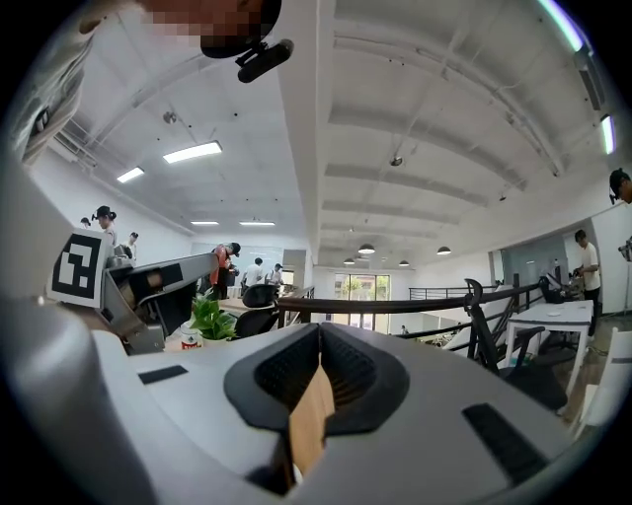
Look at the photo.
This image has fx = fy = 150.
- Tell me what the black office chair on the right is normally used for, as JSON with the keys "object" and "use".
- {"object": "office chair", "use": "sitting at a desk or table"}
- How far off is the green plant at (209, 319) from whoever took this picture? Roughly is fine. Reply in plain English.
- Close to 0.5 m.
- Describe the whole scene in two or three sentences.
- A fisheye view shows a bright, white-walled indoor workspace with a high ceiling, lights and a dark railing. Several people stand around the room near desks and chairs, and a leafy green plant sits left of centre. The grey body and black jaws of a gripper fill the foreground.
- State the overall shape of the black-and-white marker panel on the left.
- Roughly square
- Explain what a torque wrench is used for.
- A torque wrench is used to tighten a bolt or nut to a specific torque.
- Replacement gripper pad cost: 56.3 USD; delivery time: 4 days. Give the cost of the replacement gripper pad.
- 56.3 USD
